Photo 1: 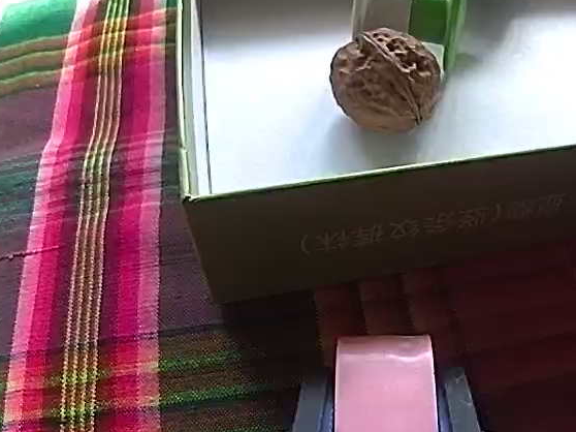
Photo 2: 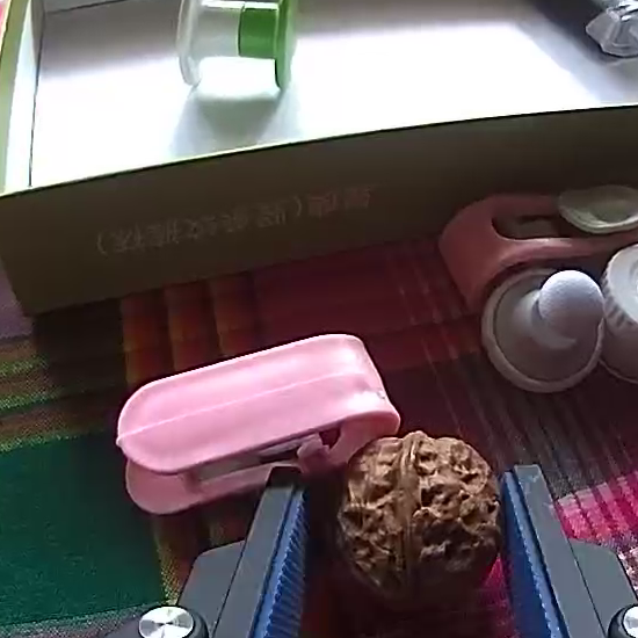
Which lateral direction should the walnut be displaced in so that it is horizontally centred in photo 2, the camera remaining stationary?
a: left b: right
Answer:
a
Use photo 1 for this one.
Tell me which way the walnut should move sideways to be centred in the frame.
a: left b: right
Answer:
a
